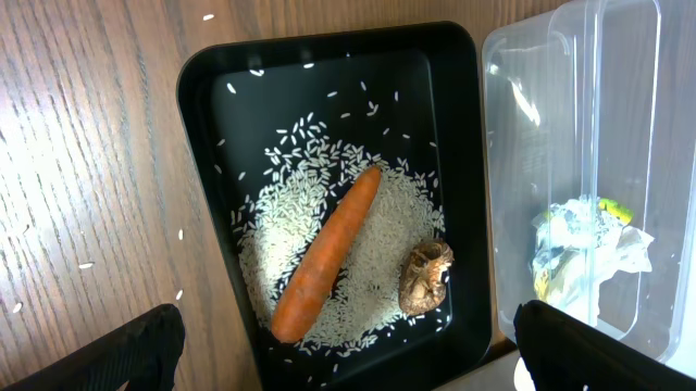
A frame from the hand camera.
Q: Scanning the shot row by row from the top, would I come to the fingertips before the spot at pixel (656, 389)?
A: yes
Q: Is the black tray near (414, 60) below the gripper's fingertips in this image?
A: no
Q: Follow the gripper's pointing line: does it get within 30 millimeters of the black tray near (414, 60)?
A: no
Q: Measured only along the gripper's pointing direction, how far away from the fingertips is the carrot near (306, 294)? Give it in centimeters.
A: 11.1 centimeters
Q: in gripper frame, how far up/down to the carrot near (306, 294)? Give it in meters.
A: down by 0.090 meters
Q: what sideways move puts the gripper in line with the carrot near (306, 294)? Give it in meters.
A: left by 0.029 meters
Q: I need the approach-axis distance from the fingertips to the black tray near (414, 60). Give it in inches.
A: 8.1 inches
